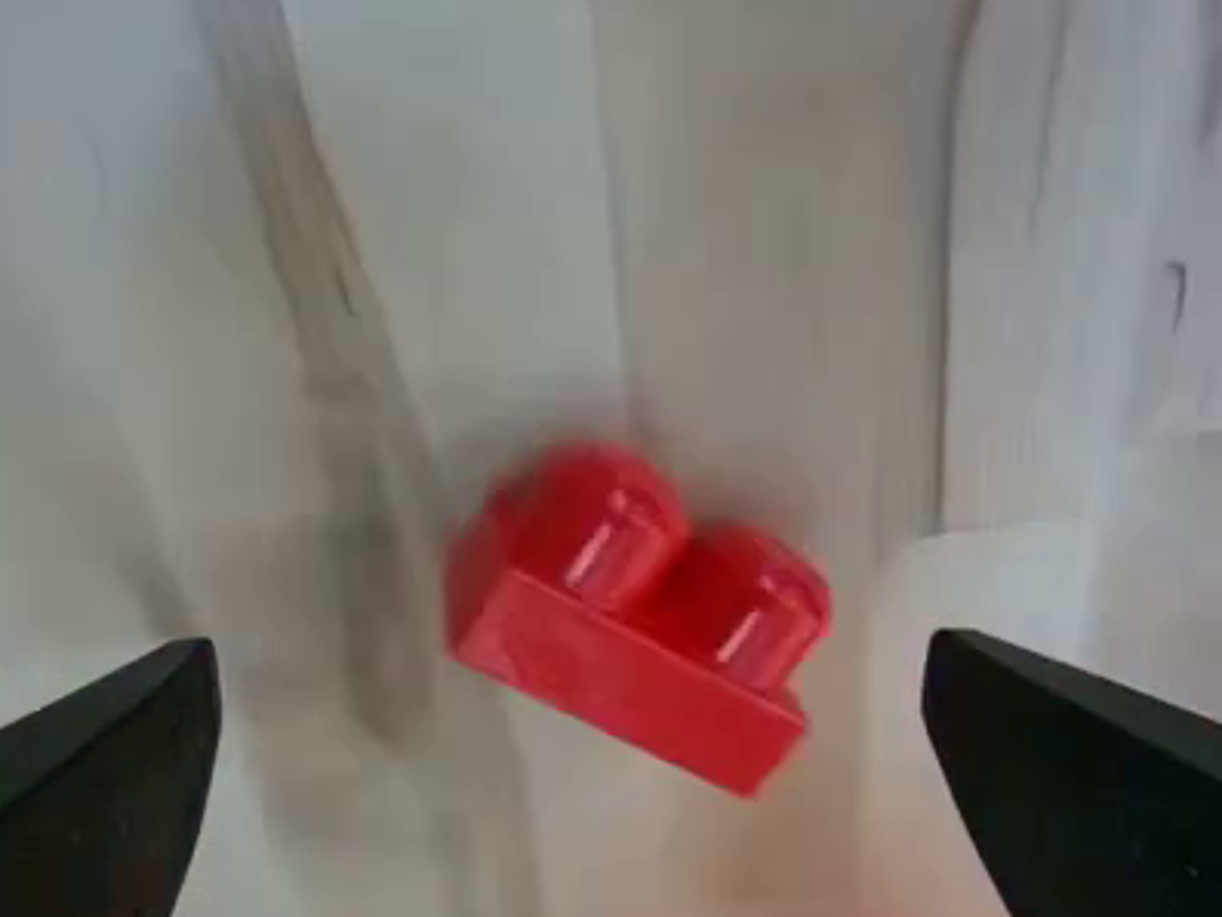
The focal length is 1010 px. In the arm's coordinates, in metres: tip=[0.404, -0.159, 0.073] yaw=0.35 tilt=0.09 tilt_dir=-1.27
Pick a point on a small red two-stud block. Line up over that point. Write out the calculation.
Small red two-stud block: at (638, 613)
Spot straight below the gripper: (572, 479)
Offset right in the image ≈ 0.012 m
Offset up in the image ≈ -0.020 m
Image right, in the arm's axes = (cos(yaw), sin(yaw)) = (cos(0.35), sin(0.35)) = (0.939, 0.343)
Image up, in the arm's axes = (-sin(yaw), cos(yaw)) = (-0.343, 0.939)
Move = offset right * image right + offset up * image up = 0.012 * (0.939, 0.343) + (-0.020) * (-0.343, 0.939) = (0.018, -0.015) m
Goal = tip + move = (0.404, -0.159) + (0.018, -0.015) = (0.422, -0.174) m
Distance to move = sqrt(0.018^2 + (-0.015)^2) = 0.023 m
Already lined up (within 0.02 m)? 0.023 >= 0.02, so no
